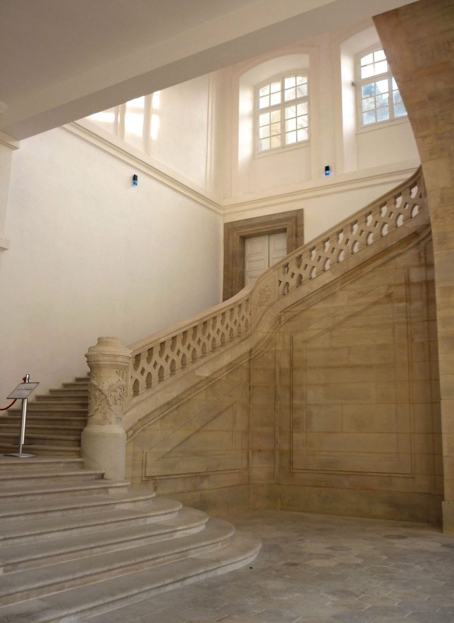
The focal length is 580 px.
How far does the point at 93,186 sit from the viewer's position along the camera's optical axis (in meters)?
11.0

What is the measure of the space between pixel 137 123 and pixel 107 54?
527 cm

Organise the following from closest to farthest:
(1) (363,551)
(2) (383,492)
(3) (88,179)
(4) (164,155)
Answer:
(1) (363,551)
(2) (383,492)
(3) (88,179)
(4) (164,155)

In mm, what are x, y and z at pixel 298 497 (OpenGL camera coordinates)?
(1113, -2909, -9109)

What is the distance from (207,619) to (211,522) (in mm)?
2637

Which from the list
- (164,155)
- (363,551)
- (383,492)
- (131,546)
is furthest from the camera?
(164,155)

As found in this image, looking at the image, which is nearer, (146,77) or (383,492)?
(146,77)

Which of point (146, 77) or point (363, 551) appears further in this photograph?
point (146, 77)

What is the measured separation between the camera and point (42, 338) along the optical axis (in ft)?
31.5

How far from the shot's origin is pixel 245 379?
9.41 metres

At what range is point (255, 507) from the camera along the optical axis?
9156 mm

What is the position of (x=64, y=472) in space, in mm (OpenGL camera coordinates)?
(-1712, -1697, -6137)

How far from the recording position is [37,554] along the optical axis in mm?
4211

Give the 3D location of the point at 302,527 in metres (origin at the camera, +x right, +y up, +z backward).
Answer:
(0.99, -2.81, -7.58)

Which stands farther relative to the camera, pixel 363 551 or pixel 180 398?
pixel 180 398

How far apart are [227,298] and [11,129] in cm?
723

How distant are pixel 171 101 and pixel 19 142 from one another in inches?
212

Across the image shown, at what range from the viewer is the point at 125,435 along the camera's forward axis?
6863mm

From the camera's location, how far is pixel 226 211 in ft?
48.9

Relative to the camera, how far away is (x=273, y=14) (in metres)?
6.14

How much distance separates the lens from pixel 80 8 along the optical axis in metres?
6.42

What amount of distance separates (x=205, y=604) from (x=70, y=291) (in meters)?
7.13

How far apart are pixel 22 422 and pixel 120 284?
16.2ft
